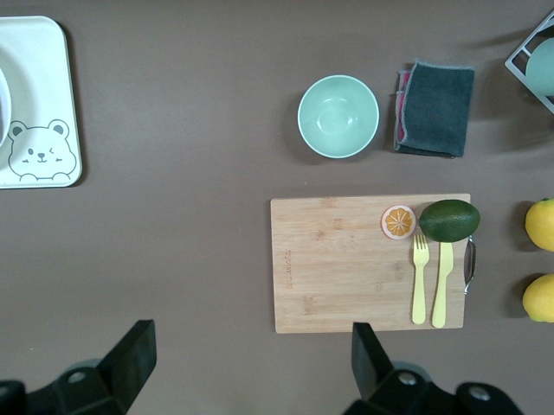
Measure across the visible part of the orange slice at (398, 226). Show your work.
Physical span ≈ 5.6 cm
Opposite edges: (398, 205), (398, 239)
Span in pixels = 239 − 205 = 34 px
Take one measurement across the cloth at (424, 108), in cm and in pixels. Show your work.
Physical span ≈ 11.6 cm
Opposite edges: (396, 105), (468, 113)
Span in pixels = √((468 − 396)² + (113 − 105)²) = 72 px
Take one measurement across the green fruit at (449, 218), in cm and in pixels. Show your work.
Physical span ≈ 6.3 cm
Opposite edges: (449, 200), (449, 241)
Span in pixels = 241 − 200 = 41 px
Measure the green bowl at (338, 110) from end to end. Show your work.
Physical span ≈ 12.0 cm
Opposite edges: (338, 75), (338, 157)
Span in pixels = 157 − 75 = 82 px
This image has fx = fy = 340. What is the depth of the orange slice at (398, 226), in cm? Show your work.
Distance = focal length × physical span ÷ span in pixels = 340 × 5.6 ÷ 34 = 56.0 cm
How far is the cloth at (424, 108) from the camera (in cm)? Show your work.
Distance = focal length × physical span ÷ span in pixels = 340 × 11.6 ÷ 72 = 54.8 cm
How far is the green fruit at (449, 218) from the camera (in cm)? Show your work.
Distance = focal length × physical span ÷ span in pixels = 340 × 6.3 ÷ 41 = 52.2 cm
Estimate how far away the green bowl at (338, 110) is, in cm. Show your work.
Distance = focal length × physical span ÷ span in pixels = 340 × 12.0 ÷ 82 = 49.8 cm
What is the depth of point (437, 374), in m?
0.606
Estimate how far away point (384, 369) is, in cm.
11.3
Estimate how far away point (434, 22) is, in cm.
52.3
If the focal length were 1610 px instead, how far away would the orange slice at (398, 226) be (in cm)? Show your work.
Distance = focal length × physical span ÷ span in pixels = 1610 × 5.6 ÷ 34 = 265.2 cm
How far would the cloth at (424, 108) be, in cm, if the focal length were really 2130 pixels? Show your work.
Distance = focal length × physical span ÷ span in pixels = 2130 × 11.6 ÷ 72 = 343.2 cm
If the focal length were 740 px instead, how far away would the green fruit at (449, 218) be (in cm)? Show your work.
Distance = focal length × physical span ÷ span in pixels = 740 × 6.3 ÷ 41 = 113.7 cm
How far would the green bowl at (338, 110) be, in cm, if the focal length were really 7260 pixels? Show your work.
Distance = focal length × physical span ÷ span in pixels = 7260 × 12.0 ÷ 82 = 1062.4 cm
